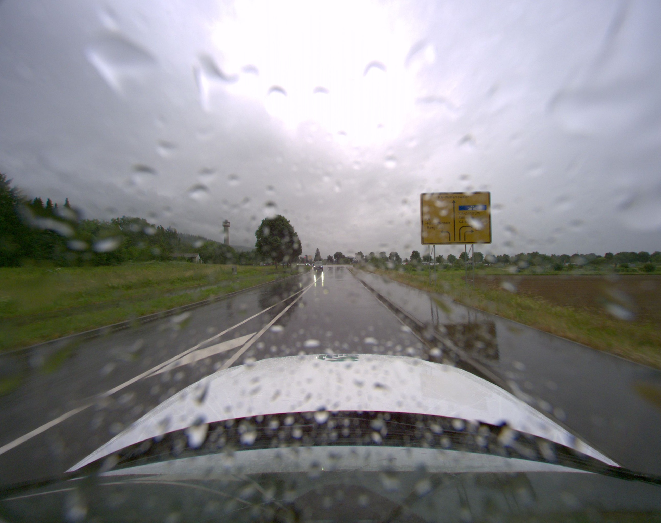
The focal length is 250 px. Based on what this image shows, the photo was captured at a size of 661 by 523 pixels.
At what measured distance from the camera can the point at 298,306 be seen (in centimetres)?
841

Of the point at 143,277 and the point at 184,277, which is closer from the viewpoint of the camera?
the point at 143,277

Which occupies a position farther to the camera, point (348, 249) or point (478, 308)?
point (348, 249)

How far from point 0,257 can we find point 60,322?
60.1 meters

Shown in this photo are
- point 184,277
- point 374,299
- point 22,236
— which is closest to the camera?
point 374,299

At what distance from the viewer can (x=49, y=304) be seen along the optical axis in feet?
30.7

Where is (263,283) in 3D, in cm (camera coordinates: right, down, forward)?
(-561, 181, 1946)

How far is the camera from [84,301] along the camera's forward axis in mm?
10293

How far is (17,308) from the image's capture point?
8496mm

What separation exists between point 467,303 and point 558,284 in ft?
180

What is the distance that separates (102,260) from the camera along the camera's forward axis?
213 ft

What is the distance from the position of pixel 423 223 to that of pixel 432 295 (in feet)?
14.4

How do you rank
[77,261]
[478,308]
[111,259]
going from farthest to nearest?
[111,259]
[77,261]
[478,308]

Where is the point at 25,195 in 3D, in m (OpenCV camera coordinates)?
(-55.95, -11.43, 44.76)

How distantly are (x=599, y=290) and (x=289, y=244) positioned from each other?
166ft

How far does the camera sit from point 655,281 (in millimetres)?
50578

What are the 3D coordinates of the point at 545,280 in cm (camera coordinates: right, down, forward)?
(4727, 456, 5547)

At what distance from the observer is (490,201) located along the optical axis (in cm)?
1274

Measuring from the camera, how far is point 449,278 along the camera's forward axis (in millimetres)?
55860

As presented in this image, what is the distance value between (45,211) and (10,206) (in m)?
18.0

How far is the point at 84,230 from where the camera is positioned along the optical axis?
6336 centimetres

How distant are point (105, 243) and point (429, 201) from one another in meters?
88.1

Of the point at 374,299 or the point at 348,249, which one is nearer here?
the point at 374,299
